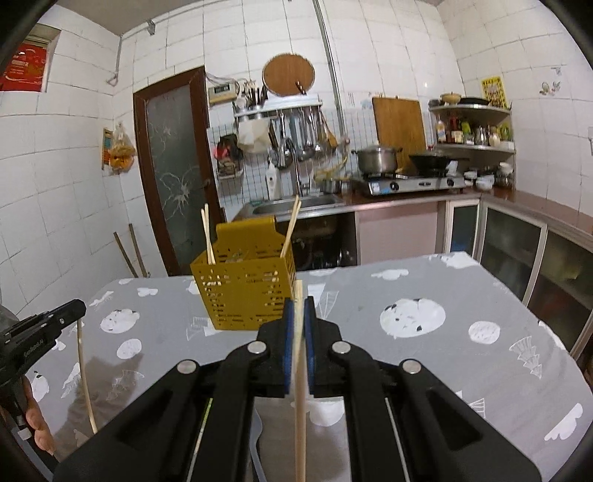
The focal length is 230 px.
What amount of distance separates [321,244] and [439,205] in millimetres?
782

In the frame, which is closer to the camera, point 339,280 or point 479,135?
point 339,280

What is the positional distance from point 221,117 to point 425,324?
64.98 inches

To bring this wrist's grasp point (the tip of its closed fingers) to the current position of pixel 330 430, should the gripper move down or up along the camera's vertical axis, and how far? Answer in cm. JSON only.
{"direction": "down", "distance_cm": 16.0}

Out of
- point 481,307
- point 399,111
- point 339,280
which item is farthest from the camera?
point 399,111

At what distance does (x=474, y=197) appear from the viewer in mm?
1100

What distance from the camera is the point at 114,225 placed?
1360 mm

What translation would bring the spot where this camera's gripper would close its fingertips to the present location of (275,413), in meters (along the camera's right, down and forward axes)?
(-0.026, 0.158, 0.079)

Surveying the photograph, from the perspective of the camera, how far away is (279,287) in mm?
324

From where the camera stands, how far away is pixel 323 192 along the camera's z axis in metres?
1.507

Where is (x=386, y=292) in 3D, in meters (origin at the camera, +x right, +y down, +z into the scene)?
(0.164, 0.090, 0.391)

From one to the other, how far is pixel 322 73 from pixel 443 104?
3.276 ft

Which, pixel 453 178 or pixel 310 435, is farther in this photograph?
pixel 453 178

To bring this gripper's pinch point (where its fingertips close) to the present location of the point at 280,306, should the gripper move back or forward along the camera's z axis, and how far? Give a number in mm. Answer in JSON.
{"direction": "forward", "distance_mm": 208}

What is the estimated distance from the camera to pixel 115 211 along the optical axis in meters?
1.378

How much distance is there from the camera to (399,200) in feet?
3.502

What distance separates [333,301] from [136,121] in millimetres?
1943

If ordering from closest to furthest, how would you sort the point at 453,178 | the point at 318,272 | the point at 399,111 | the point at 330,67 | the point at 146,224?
the point at 318,272 < the point at 453,178 < the point at 330,67 < the point at 399,111 < the point at 146,224

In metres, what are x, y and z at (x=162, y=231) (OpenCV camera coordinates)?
(-1.098, -0.095, 1.639)

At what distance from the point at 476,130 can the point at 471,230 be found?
0.823 m

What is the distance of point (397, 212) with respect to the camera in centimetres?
114.7

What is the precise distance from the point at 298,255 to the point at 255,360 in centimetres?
134.9

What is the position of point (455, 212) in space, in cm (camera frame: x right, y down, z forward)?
(94.7, -18.5, 112.4)

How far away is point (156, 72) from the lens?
1168mm

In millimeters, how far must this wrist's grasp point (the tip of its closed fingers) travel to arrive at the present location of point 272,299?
213

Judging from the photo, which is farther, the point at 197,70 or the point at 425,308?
the point at 197,70

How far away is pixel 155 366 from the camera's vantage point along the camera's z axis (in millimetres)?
275
